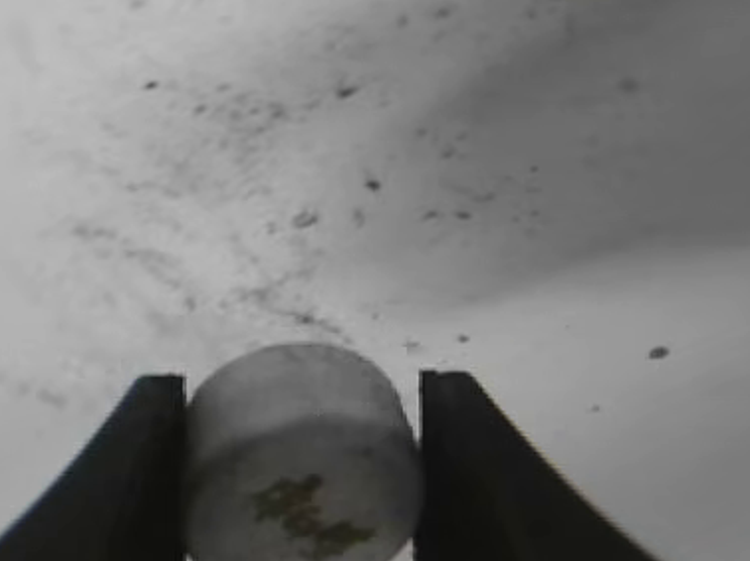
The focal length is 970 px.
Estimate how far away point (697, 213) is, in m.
0.139
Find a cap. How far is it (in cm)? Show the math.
Position in the image: (298, 472)
Edge pixels: (187, 472), (421, 472)
Size in the image = 421 - 187 = 234 px
Actual size ≈ 2.6 cm
Distance from the camera = focal length · actual size / size in the image = 970 · 2.6 / 234 = 10.8 cm
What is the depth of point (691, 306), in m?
0.146
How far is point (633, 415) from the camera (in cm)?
15.7
